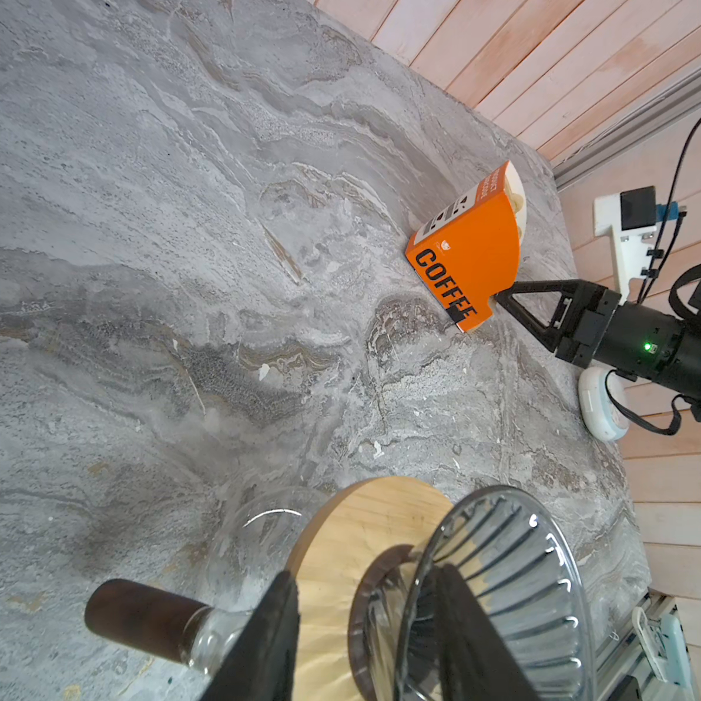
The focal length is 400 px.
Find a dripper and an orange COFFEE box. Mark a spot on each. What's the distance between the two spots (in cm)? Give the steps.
Dripper: at (516, 567), depth ≈ 17.4 cm
Orange COFFEE box: at (469, 256), depth ≈ 39.0 cm
Difference in the image plane ≈ 18.6 cm
Depth difference = 39.0 − 17.4 = 21.6 cm
Total distance = √(difference in the image plane² + depth difference²) = √(18.6² + 21.6²) = 28.5 cm
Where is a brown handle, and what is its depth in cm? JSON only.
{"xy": [143, 610], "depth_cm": 16.6}
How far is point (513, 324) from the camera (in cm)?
53.6
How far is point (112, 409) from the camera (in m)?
0.23
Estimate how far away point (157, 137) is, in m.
0.28
